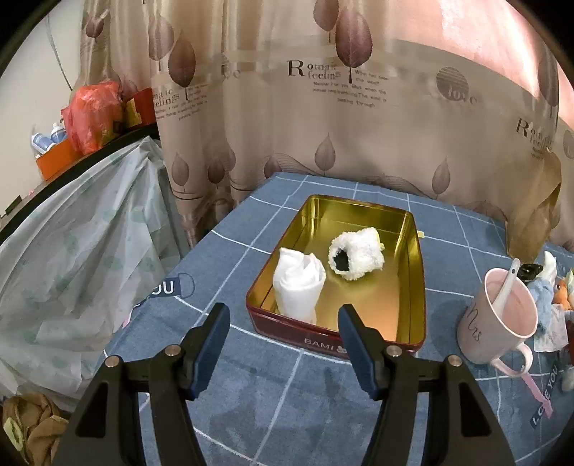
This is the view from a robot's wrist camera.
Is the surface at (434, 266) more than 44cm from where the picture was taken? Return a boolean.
False
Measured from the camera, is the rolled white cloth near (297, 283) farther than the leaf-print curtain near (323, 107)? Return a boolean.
False
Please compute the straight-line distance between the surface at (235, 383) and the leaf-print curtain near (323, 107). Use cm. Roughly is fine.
50cm.
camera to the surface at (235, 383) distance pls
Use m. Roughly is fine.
0.18m.
